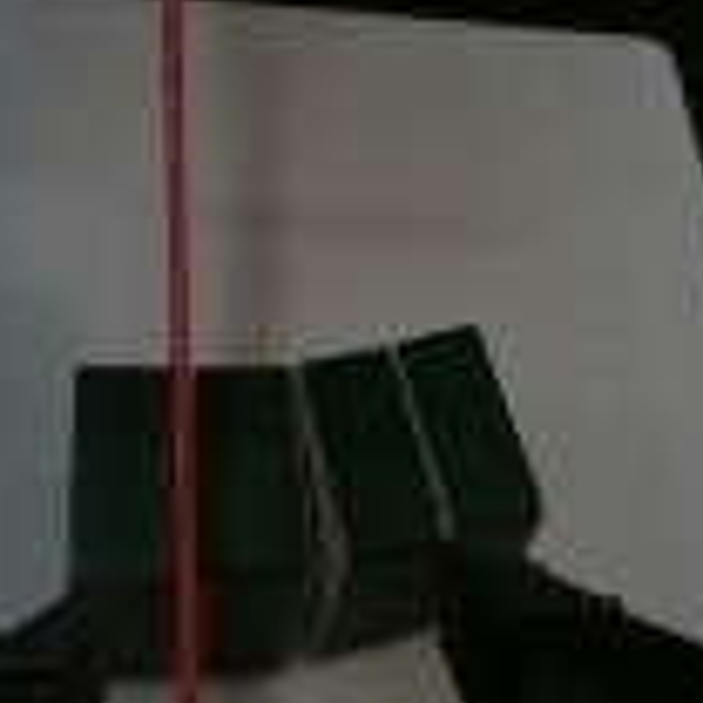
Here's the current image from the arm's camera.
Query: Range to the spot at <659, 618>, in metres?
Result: ~0.261 m
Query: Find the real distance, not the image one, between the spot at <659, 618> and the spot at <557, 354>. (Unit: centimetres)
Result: ~6.1 cm
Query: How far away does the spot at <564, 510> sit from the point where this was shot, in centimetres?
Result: ~27.0 cm
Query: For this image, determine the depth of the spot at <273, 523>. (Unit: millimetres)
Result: ~206 mm
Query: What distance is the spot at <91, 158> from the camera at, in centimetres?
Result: ~29.5 cm
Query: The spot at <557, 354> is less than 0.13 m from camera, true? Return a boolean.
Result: False
